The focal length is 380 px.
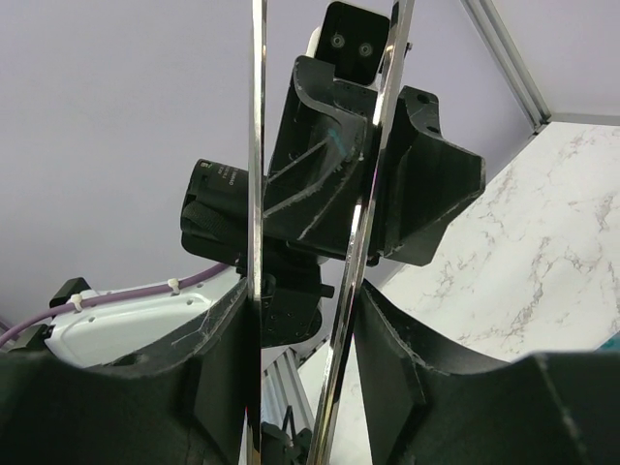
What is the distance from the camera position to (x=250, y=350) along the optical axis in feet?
0.402

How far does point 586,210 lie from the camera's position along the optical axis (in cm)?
54.9

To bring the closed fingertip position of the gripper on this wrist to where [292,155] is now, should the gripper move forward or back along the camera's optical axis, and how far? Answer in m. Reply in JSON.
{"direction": "forward", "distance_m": 0.042}

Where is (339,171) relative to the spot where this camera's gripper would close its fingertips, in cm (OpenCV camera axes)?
(1.2, -4.1, -2.2)

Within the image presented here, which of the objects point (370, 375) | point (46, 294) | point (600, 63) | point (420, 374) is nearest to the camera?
point (420, 374)

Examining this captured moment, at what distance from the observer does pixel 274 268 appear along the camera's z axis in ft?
0.979

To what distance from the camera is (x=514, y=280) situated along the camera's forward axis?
0.555 m

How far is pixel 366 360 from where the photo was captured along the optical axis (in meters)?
0.109

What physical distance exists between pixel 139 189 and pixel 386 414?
26.15 inches

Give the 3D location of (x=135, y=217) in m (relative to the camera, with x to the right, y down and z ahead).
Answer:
(-0.309, -0.028, 0.673)

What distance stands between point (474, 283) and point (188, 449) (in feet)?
2.003

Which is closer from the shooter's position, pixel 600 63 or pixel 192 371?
pixel 192 371

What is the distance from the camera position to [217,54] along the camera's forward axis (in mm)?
615

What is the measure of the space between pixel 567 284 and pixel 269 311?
42.6cm

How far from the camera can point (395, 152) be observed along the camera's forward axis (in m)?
0.195

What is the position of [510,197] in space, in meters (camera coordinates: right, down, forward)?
(0.361, -0.065, 0.673)

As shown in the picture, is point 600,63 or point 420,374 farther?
point 600,63

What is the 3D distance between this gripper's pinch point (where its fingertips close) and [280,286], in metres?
0.139

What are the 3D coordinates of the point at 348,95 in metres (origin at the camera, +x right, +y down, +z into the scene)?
(0.021, -0.072, 0.198)

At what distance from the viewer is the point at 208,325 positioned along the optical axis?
0.096 m

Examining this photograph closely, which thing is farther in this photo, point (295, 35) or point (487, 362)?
point (295, 35)

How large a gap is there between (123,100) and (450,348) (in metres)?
0.665

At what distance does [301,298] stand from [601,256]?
437mm

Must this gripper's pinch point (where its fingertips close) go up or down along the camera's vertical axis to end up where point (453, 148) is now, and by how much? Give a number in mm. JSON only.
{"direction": "up", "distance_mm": 50}

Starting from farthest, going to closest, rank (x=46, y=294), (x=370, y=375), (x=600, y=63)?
(x=46, y=294), (x=600, y=63), (x=370, y=375)

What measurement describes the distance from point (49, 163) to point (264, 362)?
566 mm

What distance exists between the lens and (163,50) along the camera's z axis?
595 mm
